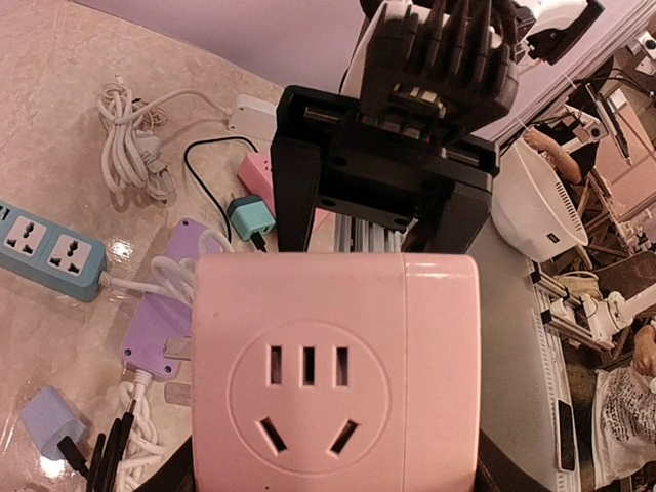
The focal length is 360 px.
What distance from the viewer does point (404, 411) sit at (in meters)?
0.063

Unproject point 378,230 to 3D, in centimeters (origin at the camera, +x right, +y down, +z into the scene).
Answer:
(7.7, -2.6, 56.0)

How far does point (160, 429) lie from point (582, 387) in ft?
3.229

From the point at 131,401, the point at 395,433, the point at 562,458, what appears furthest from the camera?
the point at 562,458

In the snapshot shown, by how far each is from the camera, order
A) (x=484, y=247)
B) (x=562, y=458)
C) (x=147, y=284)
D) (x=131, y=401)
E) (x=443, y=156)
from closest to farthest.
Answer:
(x=443, y=156) → (x=131, y=401) → (x=147, y=284) → (x=562, y=458) → (x=484, y=247)

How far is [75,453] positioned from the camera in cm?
18.2

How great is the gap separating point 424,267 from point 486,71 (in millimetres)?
43

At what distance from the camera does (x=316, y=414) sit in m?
0.062

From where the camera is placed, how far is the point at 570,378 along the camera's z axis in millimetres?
731

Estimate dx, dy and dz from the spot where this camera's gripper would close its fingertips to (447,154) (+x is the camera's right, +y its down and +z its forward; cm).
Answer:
(4.6, -8.8, 4.4)

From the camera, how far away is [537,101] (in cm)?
65.7

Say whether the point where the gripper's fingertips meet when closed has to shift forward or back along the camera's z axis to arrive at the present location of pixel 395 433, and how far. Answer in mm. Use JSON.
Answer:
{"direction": "back", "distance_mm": 33}

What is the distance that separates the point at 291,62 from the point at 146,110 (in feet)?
1.256

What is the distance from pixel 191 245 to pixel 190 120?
0.746 ft

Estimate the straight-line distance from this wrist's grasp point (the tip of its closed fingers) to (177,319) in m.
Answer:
0.242

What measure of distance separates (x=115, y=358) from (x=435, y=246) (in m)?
0.285

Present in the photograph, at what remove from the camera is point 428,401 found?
0.206ft

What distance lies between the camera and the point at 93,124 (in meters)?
0.374

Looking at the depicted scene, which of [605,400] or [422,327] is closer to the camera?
[422,327]

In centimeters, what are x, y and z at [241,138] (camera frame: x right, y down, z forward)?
(-12.7, -15.6, 49.9)

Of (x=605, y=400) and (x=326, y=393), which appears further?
(x=605, y=400)

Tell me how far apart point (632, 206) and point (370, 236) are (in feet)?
12.560

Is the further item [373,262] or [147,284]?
[147,284]

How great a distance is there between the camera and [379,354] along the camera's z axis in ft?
0.212

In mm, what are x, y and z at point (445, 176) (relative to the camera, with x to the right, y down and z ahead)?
(44, -26, 131)

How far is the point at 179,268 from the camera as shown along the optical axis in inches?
12.07

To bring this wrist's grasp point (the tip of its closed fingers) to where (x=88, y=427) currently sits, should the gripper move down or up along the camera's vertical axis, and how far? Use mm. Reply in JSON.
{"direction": "down", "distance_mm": 100}
